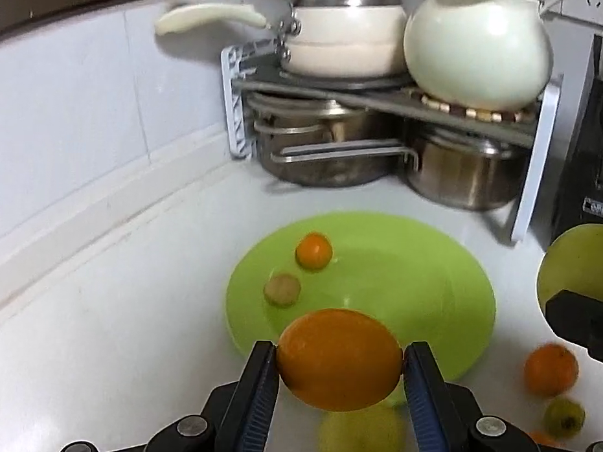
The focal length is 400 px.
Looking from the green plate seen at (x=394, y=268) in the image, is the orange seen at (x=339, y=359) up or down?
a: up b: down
b: down
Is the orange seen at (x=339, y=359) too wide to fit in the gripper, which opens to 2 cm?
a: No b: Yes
b: Yes
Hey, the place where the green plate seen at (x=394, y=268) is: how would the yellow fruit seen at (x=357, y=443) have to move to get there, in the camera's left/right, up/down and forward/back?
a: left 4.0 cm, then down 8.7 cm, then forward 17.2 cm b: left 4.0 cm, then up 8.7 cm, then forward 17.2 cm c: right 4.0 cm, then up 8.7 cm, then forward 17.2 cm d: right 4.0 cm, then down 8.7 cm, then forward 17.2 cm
c: right 4.0 cm, then up 8.7 cm, then forward 17.2 cm
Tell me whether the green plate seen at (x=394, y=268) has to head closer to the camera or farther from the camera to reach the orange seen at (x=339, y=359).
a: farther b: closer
b: closer
